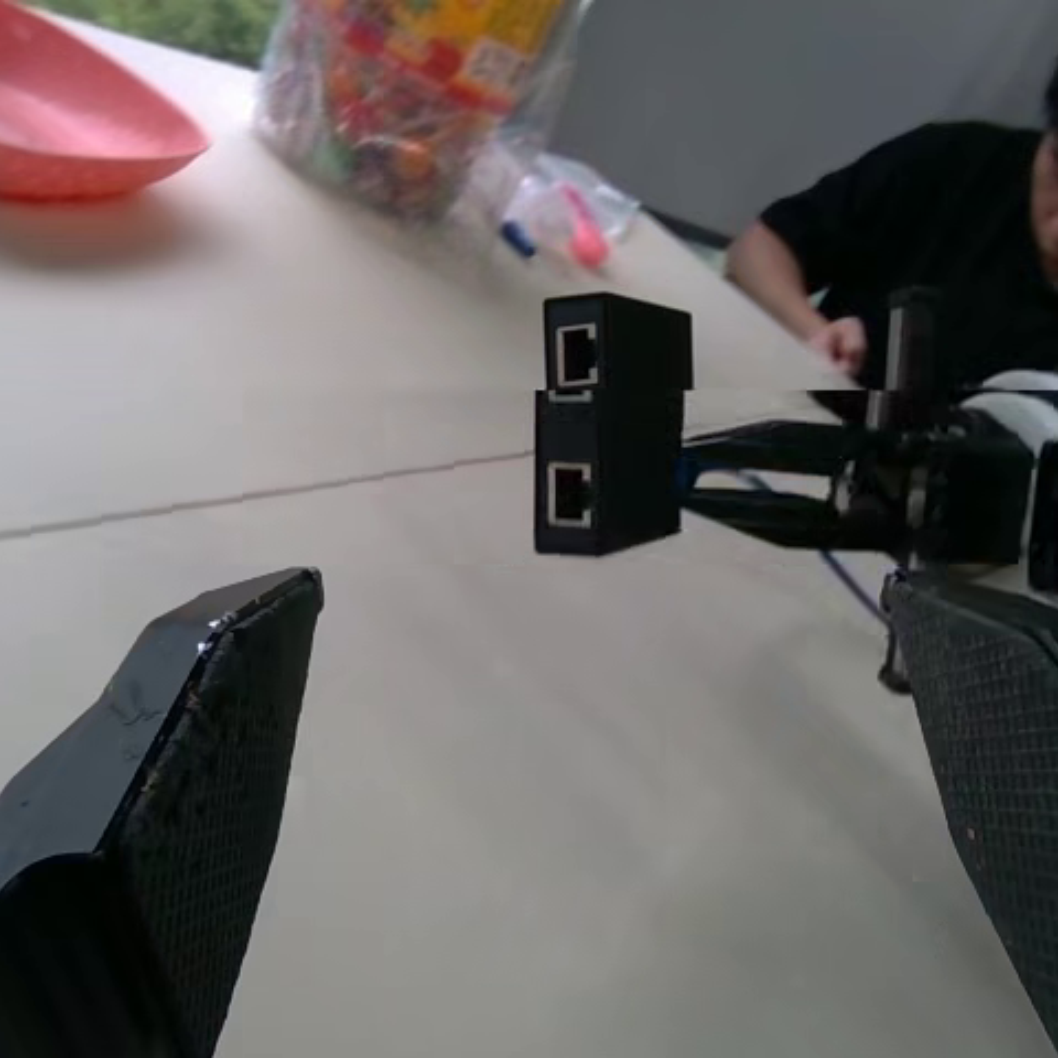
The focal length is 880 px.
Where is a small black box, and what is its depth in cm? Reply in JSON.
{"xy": [605, 340], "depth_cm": 18.9}
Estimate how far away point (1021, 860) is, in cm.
7.3
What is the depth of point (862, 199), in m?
0.947
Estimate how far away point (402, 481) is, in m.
0.319
